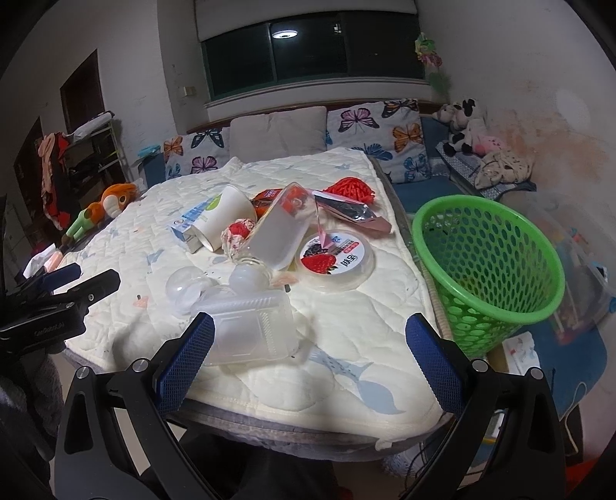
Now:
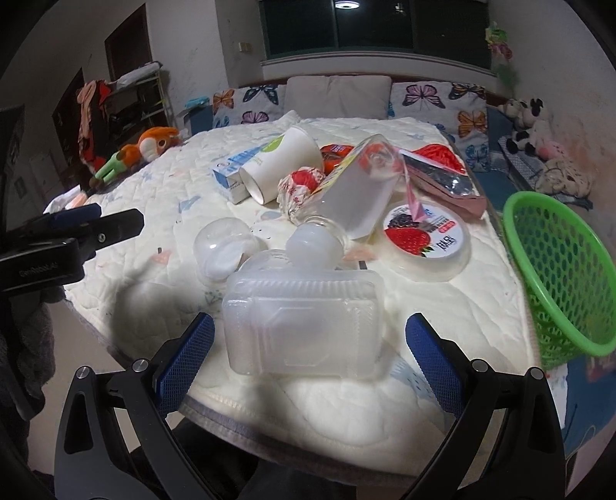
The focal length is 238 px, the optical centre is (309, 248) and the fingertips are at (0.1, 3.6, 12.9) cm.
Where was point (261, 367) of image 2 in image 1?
[218, 361]
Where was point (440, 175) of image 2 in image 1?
[349, 205]
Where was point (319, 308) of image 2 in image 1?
[244, 316]
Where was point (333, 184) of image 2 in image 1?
[256, 232]
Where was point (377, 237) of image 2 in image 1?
[297, 265]
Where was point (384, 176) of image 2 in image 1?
[302, 216]
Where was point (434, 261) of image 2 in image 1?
[340, 275]
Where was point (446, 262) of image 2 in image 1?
[351, 275]
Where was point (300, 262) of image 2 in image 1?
[239, 292]
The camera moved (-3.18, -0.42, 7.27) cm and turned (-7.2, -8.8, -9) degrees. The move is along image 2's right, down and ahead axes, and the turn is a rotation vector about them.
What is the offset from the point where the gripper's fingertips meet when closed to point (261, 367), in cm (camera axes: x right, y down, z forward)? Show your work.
Same point in image 1: (218, 361)
Lens distortion: too large to triangulate
Depth ≈ 11.2 cm
Right of the camera ≈ -2.5 cm
Down from the camera ≈ 6.3 cm
From the fingertips = (right, down, depth) − fingertips = (-2.5, 6.3, 11.2) − (0.1, 3.6, 12.9) = (-2.6, 2.7, -1.7) cm
Between the fingers? no
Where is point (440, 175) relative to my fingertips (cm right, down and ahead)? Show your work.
Same point in image 1: (349, 205)
Lens distortion: too large to triangulate
Depth ≈ 20.0 cm
Right of the camera ≈ 12.8 cm
Down from the camera ≈ -7.1 cm
From the fingertips = (right, down, depth) − fingertips = (12.8, -7.1, 20.0) − (0.1, 3.6, 12.9) = (12.7, -10.7, 7.1) cm
Between the fingers? no
